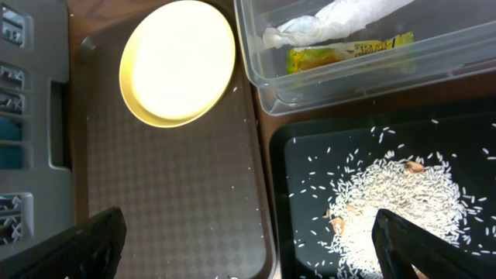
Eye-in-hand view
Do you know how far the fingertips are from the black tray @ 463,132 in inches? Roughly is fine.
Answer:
11 inches.
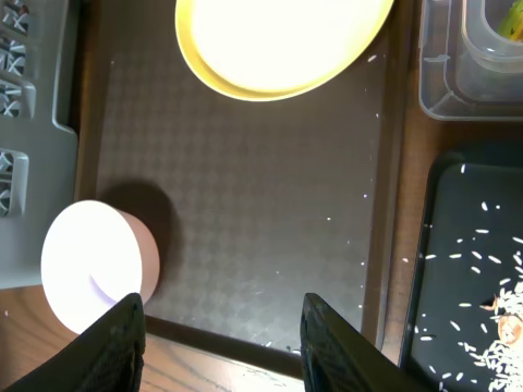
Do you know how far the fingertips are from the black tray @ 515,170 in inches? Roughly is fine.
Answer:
9 inches.
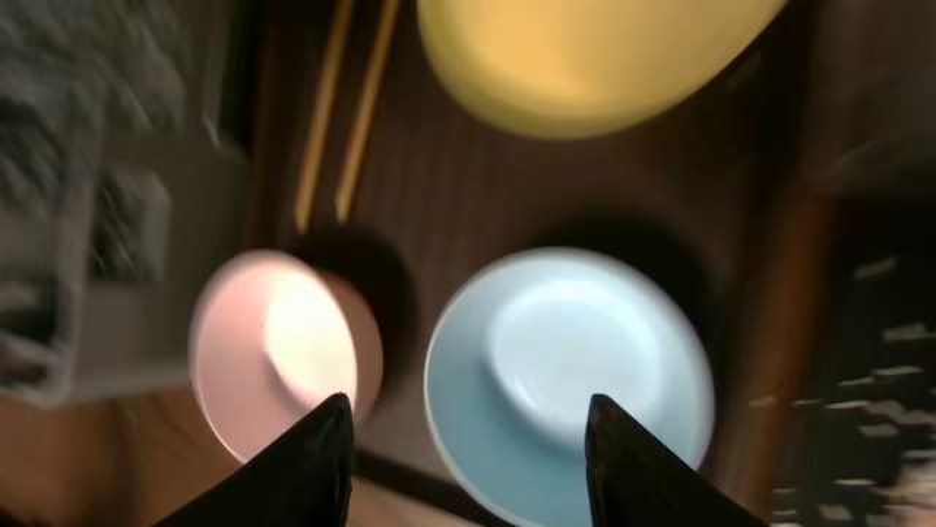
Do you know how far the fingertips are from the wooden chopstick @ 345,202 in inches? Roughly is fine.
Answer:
9 inches.
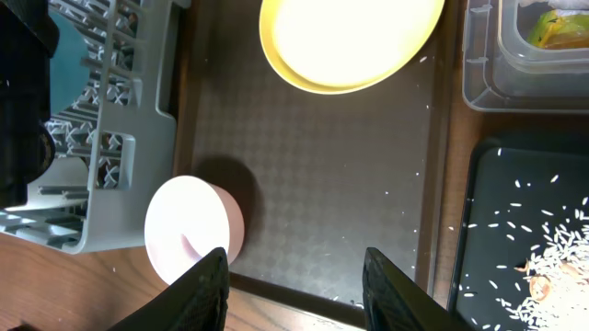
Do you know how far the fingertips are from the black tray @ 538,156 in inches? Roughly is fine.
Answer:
9 inches.
